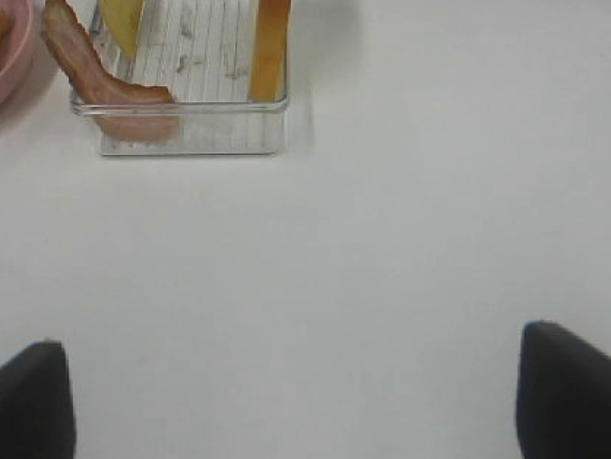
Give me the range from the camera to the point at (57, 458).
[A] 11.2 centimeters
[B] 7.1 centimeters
A
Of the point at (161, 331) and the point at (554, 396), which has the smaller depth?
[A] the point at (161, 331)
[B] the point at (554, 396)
B
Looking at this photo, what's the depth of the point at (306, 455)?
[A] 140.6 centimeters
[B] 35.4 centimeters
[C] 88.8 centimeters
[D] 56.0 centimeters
B
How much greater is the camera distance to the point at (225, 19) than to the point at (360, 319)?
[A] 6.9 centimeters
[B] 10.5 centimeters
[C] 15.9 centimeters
C
